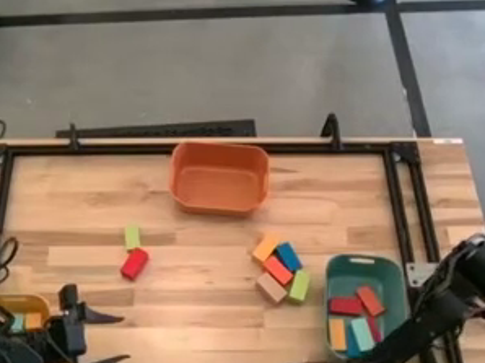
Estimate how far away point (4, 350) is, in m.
0.674
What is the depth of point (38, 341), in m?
0.763
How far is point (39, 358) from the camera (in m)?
0.756
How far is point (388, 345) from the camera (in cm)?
67.8
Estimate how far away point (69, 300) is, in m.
0.798
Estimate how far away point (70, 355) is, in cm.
72.4
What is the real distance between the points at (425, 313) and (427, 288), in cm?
27.8
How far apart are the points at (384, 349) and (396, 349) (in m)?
0.014
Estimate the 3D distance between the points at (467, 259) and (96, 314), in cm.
53.9
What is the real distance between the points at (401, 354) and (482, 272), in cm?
14.7
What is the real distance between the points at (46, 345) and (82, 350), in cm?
6.6
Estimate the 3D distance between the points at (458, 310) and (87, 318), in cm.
51.8
